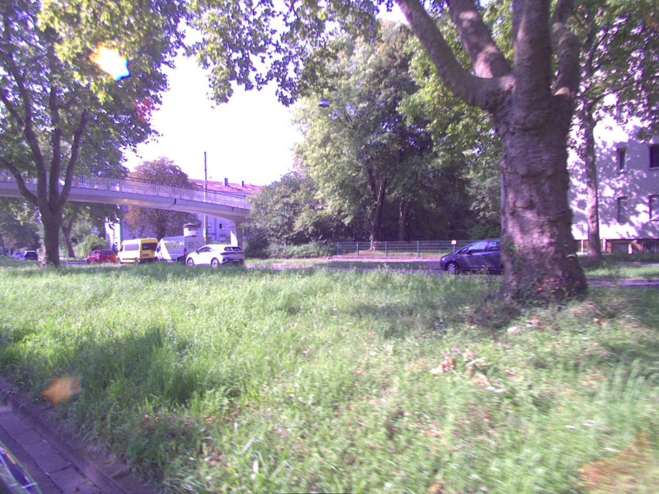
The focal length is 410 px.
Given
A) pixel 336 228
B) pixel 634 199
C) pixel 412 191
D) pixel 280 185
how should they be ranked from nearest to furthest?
1. pixel 634 199
2. pixel 412 191
3. pixel 336 228
4. pixel 280 185

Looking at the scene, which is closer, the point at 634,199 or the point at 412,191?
the point at 634,199

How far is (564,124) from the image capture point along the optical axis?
15.7ft

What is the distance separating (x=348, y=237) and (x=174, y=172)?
28.8m

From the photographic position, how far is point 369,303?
674cm

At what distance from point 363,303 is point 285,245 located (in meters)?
30.5

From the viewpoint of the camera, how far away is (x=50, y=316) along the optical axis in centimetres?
701

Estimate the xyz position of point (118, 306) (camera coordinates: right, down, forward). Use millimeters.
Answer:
(-3910, 1070, 7555)

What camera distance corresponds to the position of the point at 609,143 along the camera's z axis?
24582 mm

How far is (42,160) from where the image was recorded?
1863cm

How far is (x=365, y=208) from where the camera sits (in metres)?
33.2

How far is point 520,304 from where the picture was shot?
490cm

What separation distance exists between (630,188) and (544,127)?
24391 millimetres

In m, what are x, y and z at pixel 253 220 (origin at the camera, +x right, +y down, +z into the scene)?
(-7.18, -2.44, 38.72)

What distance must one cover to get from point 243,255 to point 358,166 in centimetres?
982

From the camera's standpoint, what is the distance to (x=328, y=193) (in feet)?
98.8

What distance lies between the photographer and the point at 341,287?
744 centimetres

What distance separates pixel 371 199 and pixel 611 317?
28122 mm

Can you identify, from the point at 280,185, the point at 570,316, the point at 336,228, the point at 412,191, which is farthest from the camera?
the point at 280,185

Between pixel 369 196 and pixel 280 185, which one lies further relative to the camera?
pixel 280 185

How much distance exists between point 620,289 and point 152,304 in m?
6.96

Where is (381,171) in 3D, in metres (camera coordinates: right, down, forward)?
(3.87, -5.45, 30.81)

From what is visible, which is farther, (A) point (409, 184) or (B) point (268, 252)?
(B) point (268, 252)
